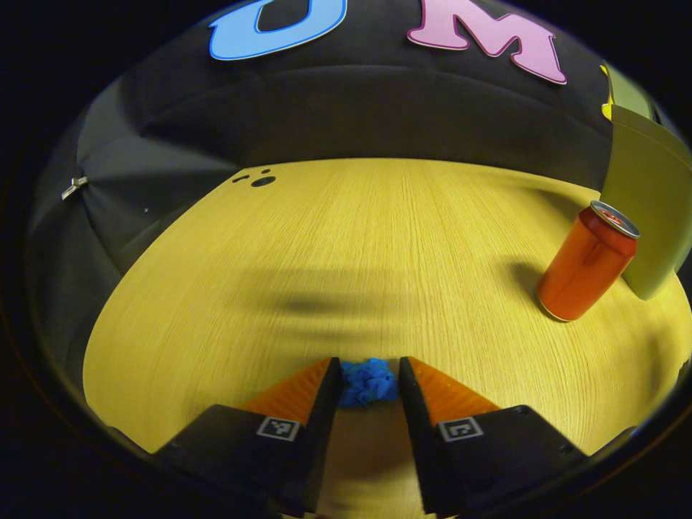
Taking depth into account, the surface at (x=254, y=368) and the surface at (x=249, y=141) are 20.9 inches apart.
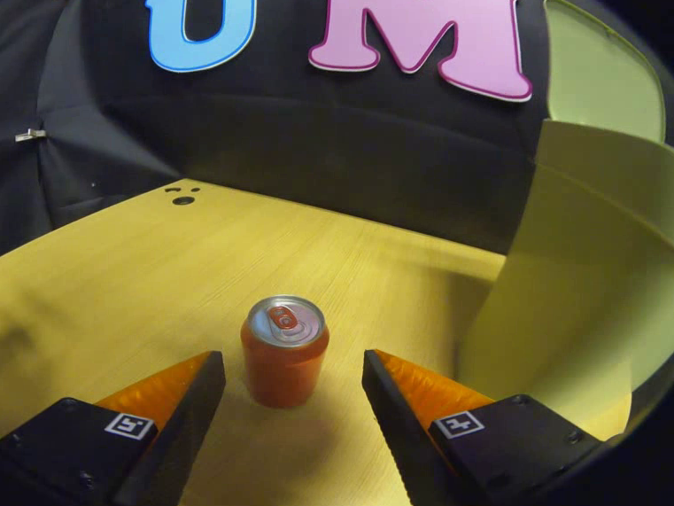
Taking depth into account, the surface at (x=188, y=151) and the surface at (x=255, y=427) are 28.8 inches apart.
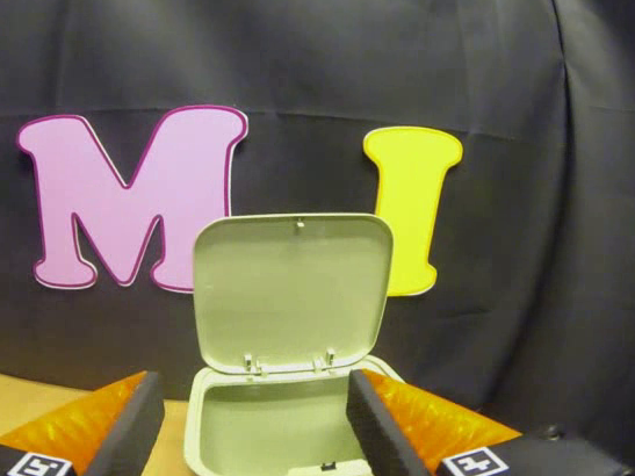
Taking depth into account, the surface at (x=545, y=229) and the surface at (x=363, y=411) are 26.9 inches apart.
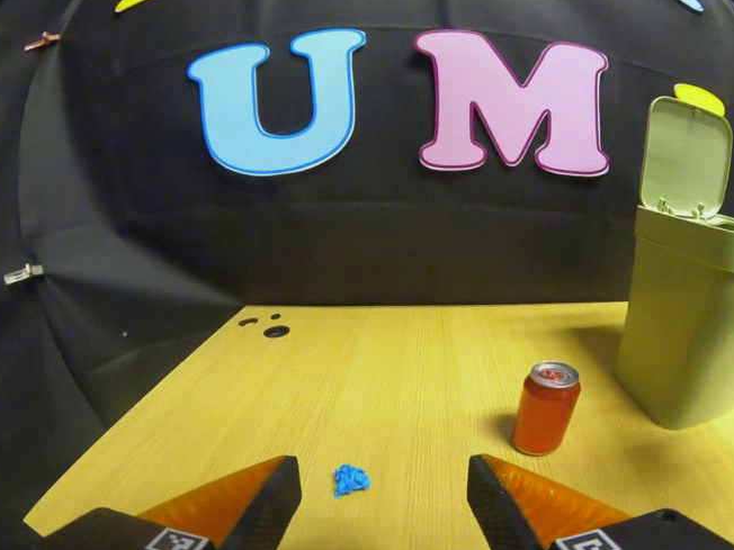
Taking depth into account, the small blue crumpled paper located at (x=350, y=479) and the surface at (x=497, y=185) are 22.8 inches apart.
